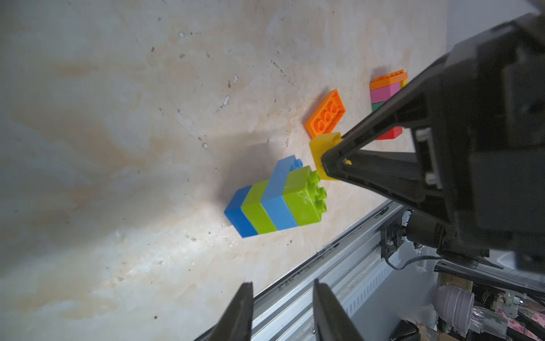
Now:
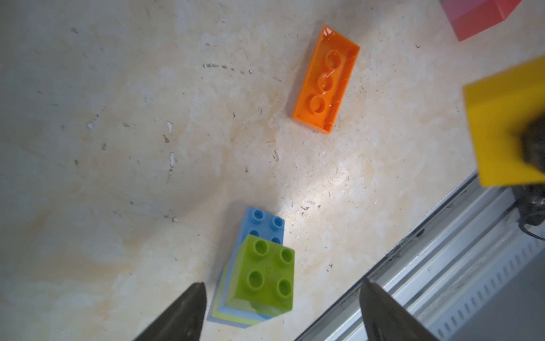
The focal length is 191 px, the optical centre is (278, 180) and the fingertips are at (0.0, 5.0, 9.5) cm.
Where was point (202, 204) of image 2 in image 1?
[230, 146]
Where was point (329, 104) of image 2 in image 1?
[324, 129]
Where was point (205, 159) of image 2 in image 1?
[247, 115]
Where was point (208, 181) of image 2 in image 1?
[241, 131]
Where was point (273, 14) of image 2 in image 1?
[313, 65]
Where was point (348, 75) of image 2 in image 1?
[337, 121]
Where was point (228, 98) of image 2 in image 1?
[276, 89]
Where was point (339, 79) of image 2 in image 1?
[332, 120]
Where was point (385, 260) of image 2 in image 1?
[315, 256]
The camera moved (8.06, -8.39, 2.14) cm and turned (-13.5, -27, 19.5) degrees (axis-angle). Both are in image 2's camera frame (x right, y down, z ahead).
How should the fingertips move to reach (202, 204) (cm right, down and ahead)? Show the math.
In image 1: (230, 146)
Lens distortion: small
Corrected for the turn = (230, 146) rotated by (13.5, 27, -19.5) degrees = (303, 102)
Parallax in y = 102 − 204 = -102 px
Pixels from centre = 102 − 180 = -78 px
Depth = (focal length × move down − pixels from centre × move ahead) ÷ parallax = (191 × (-8.39) − (-78) × 2.14) ÷ (-102) = (-1602.49 − (-166.92)) ÷ (-102) = -1435.57 ÷ (-102) = 14.1 cm
Right of the camera ≈ -5.6 cm
Down from the camera ≈ 1.6 cm
Offset = (right, down, depth) − fingertips = (-5.6, 1.6, 14.1) − (0.0, 5.0, 9.5) = (-5.6, -3.4, 4.6) cm
Is that point where the fingertips would close? no
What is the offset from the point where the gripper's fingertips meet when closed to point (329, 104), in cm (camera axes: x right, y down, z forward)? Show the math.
In image 1: (324, 129)
Lens distortion: small
Corrected for the turn = (324, 129) rotated by (13.5, 27, -19.5) degrees = (413, 17)
Parallax in y = 17 − 104 = -87 px
Pixels from centre = 17 − 180 = -163 px
Depth = (focal length × move down − pixels from centre × move ahead) ÷ parallax = (191 × (-8.39) − (-163) × 2.14) ÷ (-87) = (-1602.49 − (-348.82)) ÷ (-87) = -1253.67 ÷ (-87) = 14.4 cm
Right of the camera ≈ 3.8 cm
Down from the camera ≈ -5.4 cm
Offset = (right, down, depth) − fingertips = (3.8, -5.4, 14.4) − (0.0, 5.0, 9.5) = (3.8, -10.4, 4.9) cm
Is that point where the fingertips would close? no
